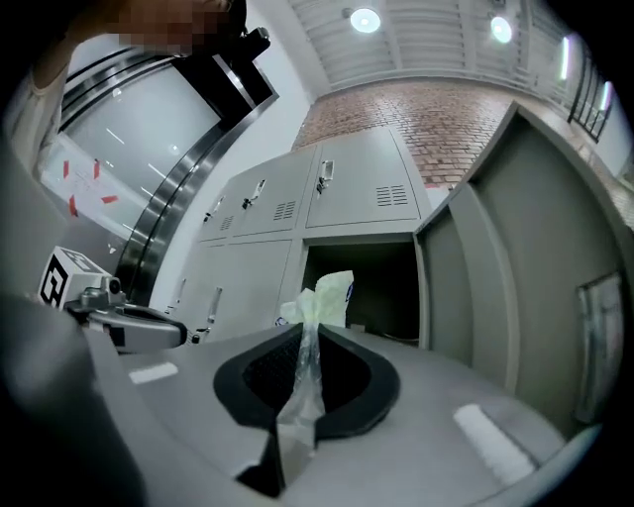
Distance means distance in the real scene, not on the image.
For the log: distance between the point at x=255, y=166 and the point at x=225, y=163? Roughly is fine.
About 283 millimeters
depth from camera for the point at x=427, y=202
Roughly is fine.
About 274 millimeters
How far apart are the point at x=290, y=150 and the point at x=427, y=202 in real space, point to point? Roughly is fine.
About 1682 millimeters
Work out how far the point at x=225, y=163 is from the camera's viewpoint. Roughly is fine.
About 772 millimeters
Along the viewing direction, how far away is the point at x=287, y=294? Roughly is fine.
About 309 millimeters
